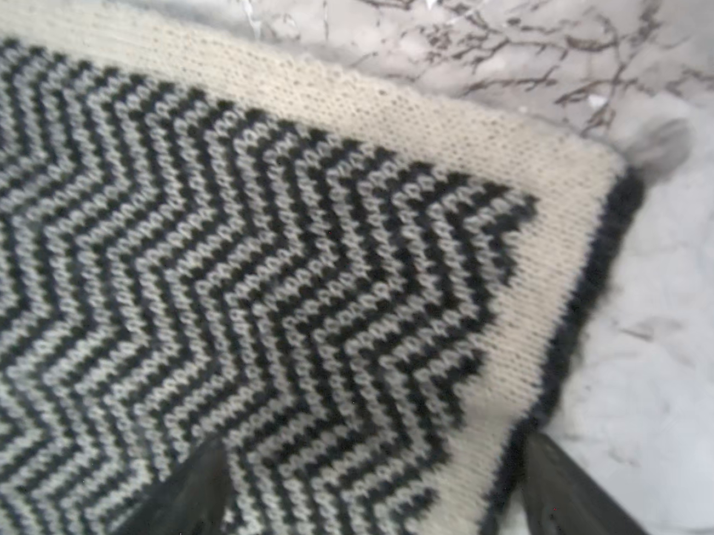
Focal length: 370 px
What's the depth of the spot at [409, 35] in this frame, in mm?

95 millimeters

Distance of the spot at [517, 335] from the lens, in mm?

95 millimeters

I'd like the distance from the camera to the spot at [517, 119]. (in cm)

9.0 centimeters

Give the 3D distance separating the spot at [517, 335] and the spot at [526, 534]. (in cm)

4.9 centimeters

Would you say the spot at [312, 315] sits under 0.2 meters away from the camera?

yes

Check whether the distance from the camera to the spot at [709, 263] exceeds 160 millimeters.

no

